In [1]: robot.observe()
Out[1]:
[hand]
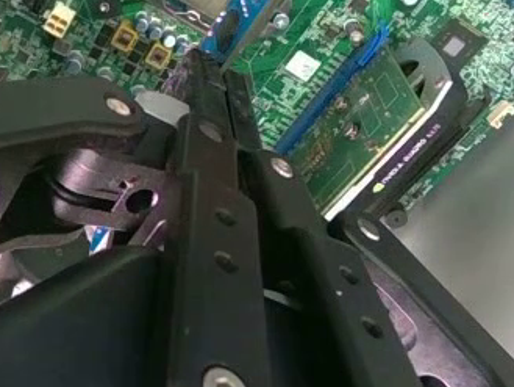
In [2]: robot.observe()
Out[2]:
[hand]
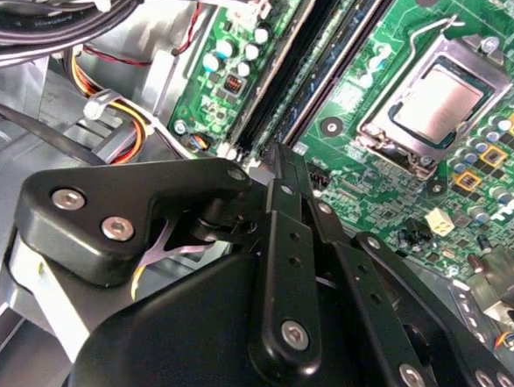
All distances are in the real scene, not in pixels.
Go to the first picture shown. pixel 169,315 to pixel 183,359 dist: 8mm
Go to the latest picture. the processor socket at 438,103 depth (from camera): 173mm
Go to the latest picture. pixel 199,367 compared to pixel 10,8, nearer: Pixel 199,367
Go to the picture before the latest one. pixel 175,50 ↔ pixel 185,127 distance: 166mm
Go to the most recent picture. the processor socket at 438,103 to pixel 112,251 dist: 168mm
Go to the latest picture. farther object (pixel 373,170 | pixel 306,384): Pixel 373,170
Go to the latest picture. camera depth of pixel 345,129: 192mm
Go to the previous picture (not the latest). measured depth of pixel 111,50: 288mm
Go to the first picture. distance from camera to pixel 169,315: 75mm
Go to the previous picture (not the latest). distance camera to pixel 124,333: 76mm
